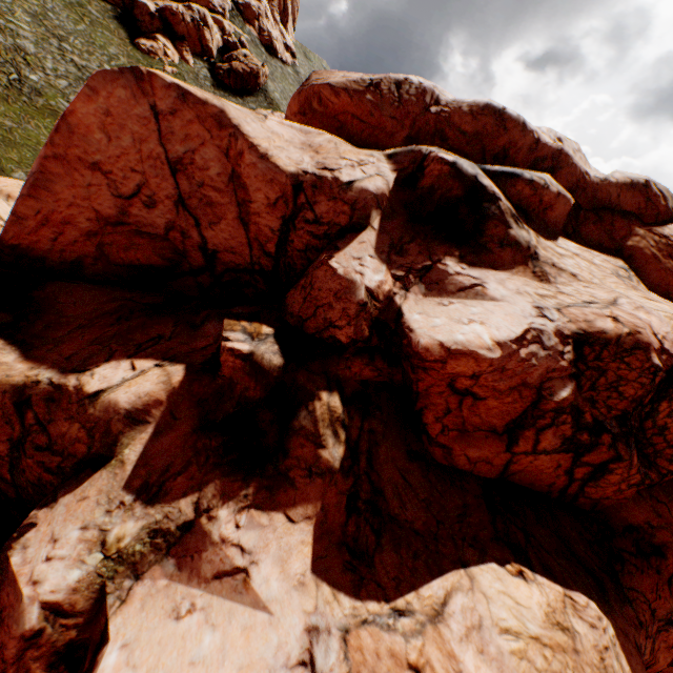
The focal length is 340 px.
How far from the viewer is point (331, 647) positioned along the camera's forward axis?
991 centimetres

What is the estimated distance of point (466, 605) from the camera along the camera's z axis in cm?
1064

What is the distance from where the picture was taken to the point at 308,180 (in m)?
18.5

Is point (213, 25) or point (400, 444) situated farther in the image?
point (213, 25)

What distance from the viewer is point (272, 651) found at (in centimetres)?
975

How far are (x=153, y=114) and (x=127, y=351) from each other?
1281cm

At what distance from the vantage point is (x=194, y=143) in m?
18.5

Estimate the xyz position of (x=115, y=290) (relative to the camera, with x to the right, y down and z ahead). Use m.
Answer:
(-12.11, -2.50, 18.41)

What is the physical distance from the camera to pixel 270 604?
10.6 metres

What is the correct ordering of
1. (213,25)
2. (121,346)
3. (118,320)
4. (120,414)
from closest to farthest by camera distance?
(120,414)
(121,346)
(118,320)
(213,25)

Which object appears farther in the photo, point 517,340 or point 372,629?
point 517,340

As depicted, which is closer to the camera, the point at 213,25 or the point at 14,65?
the point at 14,65

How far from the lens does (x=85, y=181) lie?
18.1m

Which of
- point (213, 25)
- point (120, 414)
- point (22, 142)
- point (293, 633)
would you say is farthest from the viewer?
point (213, 25)

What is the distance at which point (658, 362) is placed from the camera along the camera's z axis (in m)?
14.1

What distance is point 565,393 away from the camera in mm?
13875

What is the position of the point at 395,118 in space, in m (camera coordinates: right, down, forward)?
(4.28, -15.72, 24.25)

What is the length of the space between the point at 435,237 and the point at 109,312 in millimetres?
17485

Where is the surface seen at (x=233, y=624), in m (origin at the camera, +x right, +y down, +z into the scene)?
(-3.16, 8.86, 10.37)

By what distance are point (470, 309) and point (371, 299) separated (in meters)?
4.67

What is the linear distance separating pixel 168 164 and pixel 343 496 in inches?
753

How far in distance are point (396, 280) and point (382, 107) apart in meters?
15.3

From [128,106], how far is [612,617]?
30651 mm
